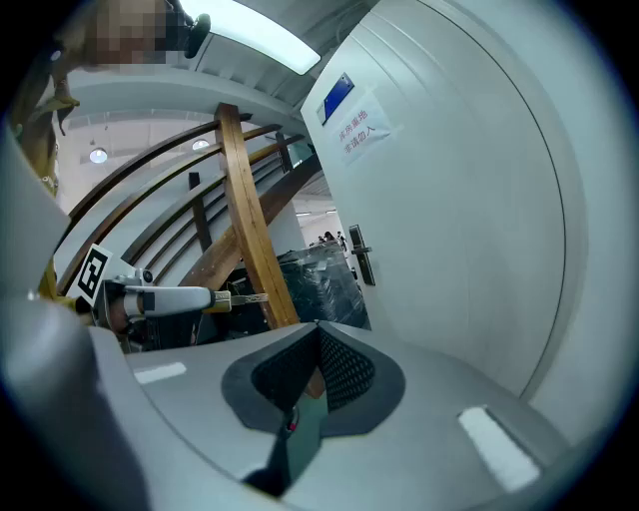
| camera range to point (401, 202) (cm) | 53 |
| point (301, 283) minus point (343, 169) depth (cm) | 71 |
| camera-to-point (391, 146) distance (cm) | 47 |
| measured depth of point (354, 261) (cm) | 86 |
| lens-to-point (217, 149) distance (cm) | 79 |
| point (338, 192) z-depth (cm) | 81 |
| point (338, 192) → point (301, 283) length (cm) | 94 |
